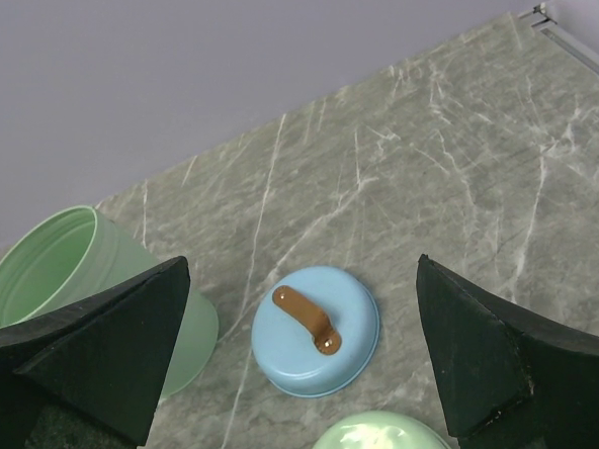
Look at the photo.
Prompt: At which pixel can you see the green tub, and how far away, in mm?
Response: (74, 281), 267 mm

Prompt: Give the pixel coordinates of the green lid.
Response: (388, 446)

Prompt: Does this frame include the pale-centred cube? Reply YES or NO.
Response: NO.

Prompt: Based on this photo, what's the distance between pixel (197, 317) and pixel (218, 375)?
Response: Around 55 mm.

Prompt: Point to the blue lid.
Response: (315, 332)

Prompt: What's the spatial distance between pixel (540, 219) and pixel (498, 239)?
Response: Around 37 mm.

